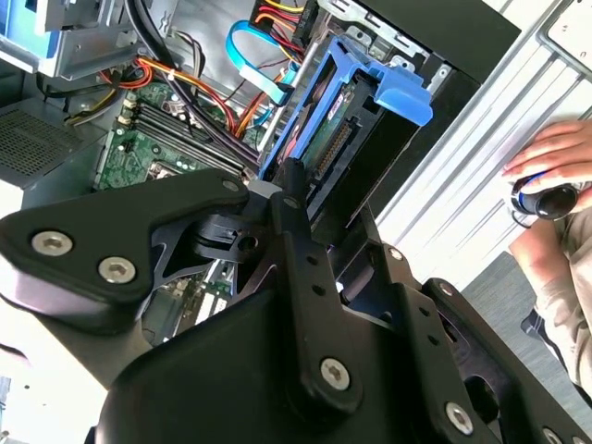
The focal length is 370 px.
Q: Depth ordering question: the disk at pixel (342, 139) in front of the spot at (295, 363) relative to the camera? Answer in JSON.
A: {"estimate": false}
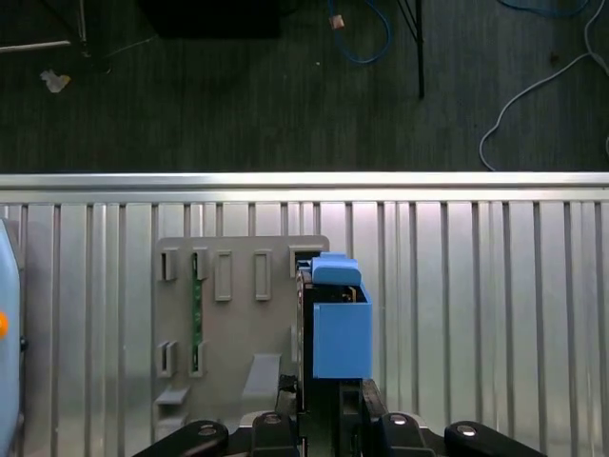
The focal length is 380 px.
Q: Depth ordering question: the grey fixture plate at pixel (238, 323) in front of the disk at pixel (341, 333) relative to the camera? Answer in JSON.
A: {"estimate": false}
